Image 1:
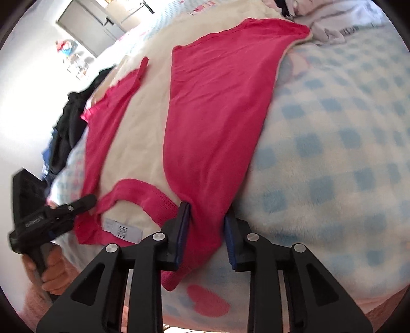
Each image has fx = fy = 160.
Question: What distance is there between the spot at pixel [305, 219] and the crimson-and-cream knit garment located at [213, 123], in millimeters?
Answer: 108

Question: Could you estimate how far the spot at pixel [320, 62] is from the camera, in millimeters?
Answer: 110

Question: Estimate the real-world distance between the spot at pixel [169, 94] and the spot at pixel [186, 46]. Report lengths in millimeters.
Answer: 151

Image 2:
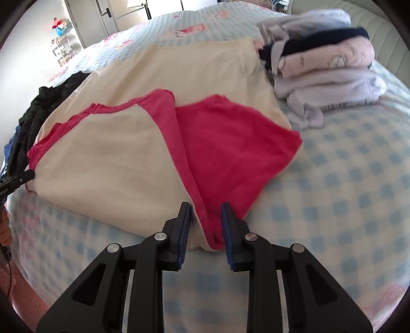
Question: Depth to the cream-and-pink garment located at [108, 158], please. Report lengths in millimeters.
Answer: 171

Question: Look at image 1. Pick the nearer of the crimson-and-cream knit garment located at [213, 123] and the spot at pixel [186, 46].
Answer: crimson-and-cream knit garment located at [213, 123]

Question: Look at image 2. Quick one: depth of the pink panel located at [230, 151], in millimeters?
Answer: 149

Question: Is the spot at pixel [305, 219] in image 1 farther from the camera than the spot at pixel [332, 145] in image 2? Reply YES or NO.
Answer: NO

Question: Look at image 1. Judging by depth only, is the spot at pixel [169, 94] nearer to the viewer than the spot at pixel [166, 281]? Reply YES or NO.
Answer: NO

